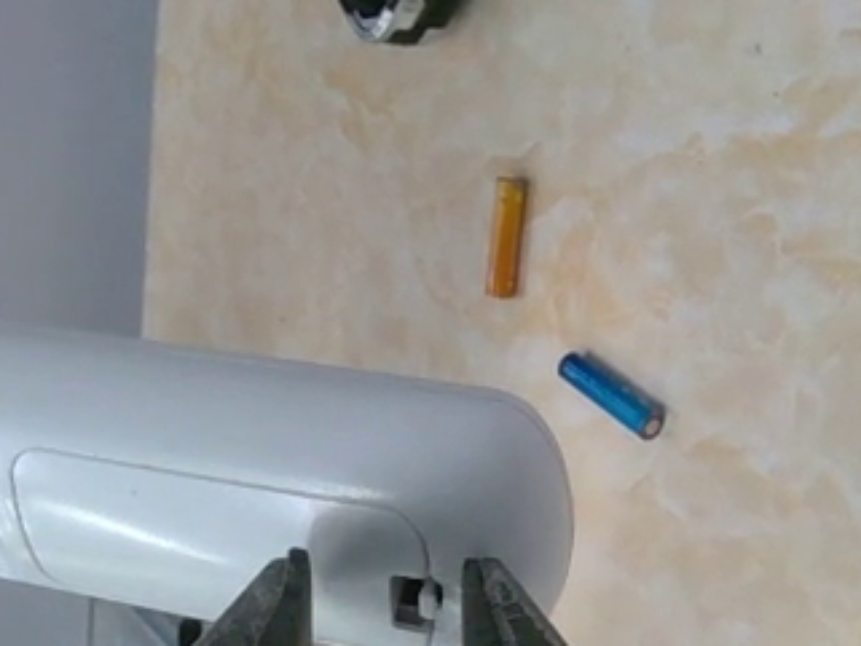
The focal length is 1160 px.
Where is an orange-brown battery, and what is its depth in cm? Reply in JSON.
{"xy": [505, 250], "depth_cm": 42.1}
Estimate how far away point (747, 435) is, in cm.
34.9
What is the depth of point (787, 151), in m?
0.328
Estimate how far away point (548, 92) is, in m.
0.403
